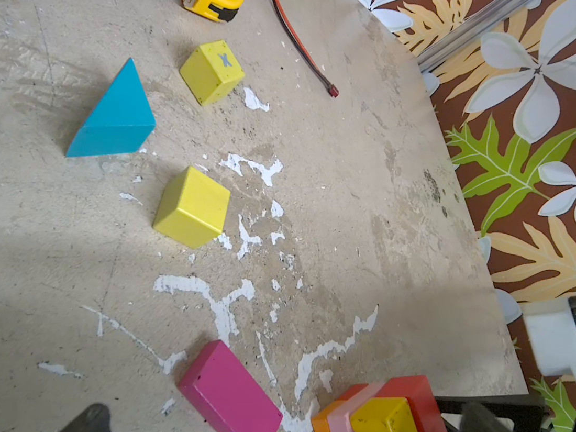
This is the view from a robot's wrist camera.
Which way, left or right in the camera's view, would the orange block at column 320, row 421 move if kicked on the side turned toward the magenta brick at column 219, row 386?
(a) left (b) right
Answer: b
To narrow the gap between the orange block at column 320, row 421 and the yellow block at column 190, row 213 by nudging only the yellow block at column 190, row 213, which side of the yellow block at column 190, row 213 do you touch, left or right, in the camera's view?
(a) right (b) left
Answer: b
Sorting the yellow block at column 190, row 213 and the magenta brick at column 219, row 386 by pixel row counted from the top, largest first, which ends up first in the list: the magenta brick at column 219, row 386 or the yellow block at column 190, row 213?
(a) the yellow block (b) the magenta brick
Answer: b
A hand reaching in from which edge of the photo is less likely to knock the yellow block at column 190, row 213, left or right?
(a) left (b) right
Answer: b
